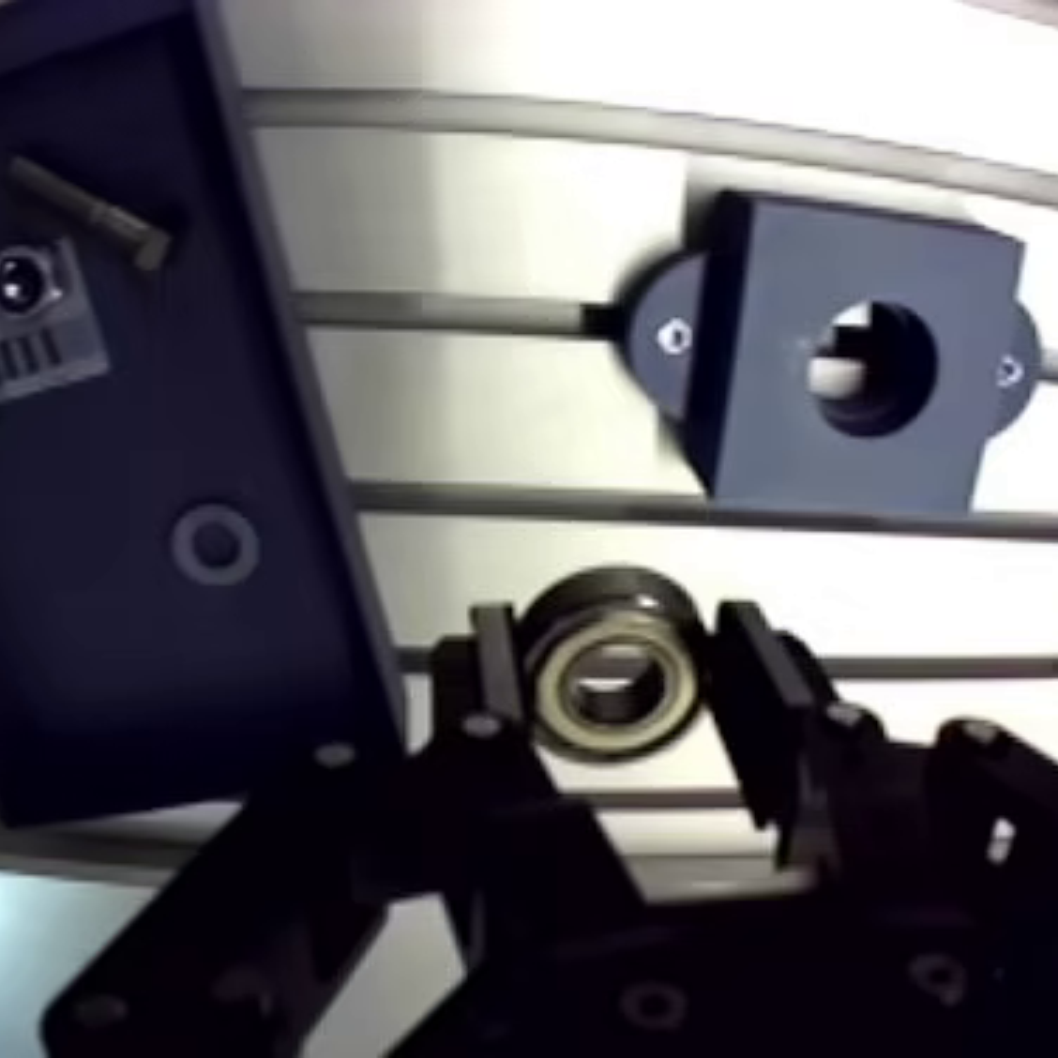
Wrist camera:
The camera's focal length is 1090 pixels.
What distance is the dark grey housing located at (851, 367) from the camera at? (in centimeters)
26.7 centimeters.

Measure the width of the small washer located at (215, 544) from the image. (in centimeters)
2.4 centimeters.

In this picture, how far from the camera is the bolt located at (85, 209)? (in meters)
0.234 meters.

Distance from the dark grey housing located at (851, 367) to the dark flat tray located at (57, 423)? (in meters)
0.208 meters.

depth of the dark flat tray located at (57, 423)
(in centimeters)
26.8 centimeters.

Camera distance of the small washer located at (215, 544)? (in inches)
11.1 inches.

